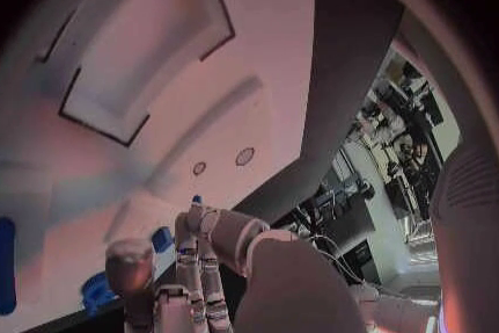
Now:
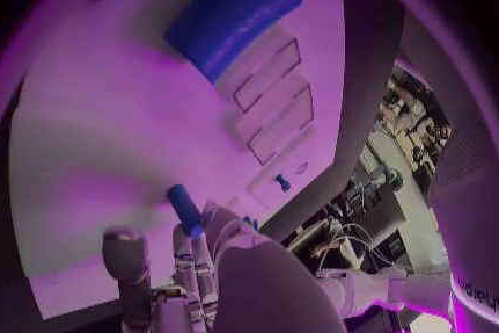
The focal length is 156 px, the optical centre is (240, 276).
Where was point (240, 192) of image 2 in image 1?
[133, 194]
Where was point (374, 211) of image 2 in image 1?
[344, 219]
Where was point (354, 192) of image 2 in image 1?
[325, 198]
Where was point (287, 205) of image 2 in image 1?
[236, 209]
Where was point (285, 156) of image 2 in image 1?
[203, 130]
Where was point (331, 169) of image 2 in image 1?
[297, 167]
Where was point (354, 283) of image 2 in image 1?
hidden
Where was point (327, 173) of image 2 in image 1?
[291, 171]
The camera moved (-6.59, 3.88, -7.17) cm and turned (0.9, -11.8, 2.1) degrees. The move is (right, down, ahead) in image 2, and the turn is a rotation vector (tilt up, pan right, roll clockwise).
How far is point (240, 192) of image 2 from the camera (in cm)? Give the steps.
Match in image 1: (133, 194)
Lens distortion: too large to triangulate
Depth by eye ≈ 19.2 cm
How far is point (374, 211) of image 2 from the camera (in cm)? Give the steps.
Match in image 1: (344, 219)
Lens distortion: too large to triangulate
Depth by eye ≈ 105.4 cm
